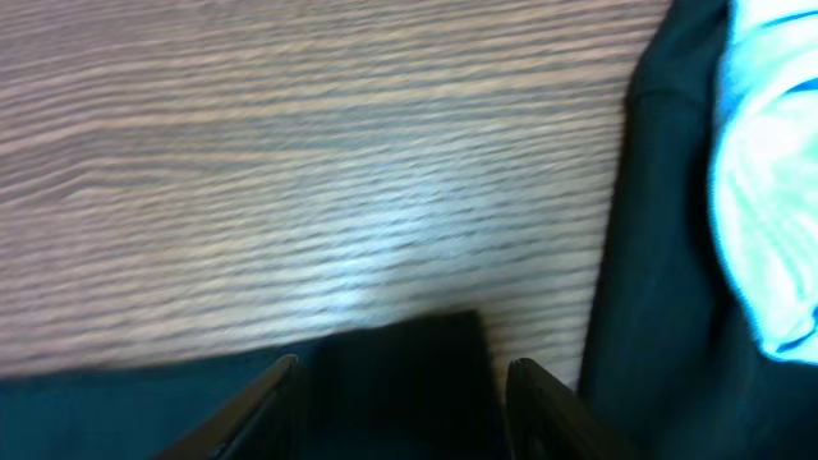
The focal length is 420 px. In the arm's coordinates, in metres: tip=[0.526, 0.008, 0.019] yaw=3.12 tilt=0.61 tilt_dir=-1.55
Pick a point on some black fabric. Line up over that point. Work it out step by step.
Black fabric: pixel (404, 404)
Going straight down, the gripper lands at: (407, 364)
Error right in the picture ≈ -0.001 m
Error up in the picture ≈ -0.011 m
Picture right, in the arm's axes = (cos(yaw), sin(yaw)) = (cos(3.12), sin(3.12)) = (-1.000, 0.022)
Picture up, in the arm's axes = (-sin(yaw), cos(yaw)) = (-0.022, -1.000)
Move = error right · picture right + error up · picture up = -0.001 · (-1.000, 0.022) + (-0.011) · (-0.022, -1.000) = (0.001, 0.011) m
Goal = tip + move = (0.526, 0.008) + (0.001, 0.011) = (0.527, 0.019) m
Length of the move = √(0.001² + 0.011²) = 0.011 m
Lined up before the move (within 0.02 m)? 0.011 < 0.02, so yes
